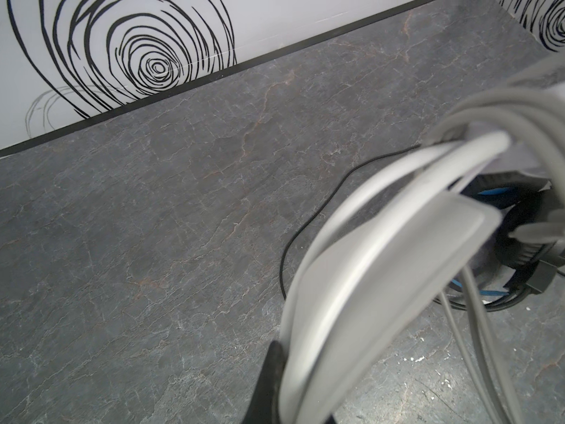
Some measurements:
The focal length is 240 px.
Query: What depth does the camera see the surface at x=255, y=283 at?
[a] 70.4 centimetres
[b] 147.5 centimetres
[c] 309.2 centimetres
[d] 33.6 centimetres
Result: [d] 33.6 centimetres
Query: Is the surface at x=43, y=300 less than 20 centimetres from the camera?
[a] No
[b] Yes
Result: [a] No
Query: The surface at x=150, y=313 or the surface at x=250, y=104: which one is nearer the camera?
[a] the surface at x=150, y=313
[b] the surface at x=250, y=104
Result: [a] the surface at x=150, y=313
